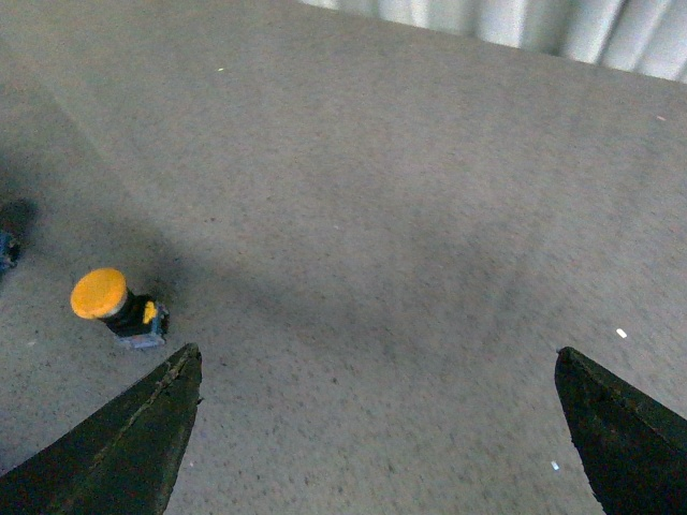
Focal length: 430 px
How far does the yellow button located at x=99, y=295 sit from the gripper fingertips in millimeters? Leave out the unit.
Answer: 253
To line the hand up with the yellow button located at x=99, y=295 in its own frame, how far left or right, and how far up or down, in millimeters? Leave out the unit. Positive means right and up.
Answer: (-173, -93)
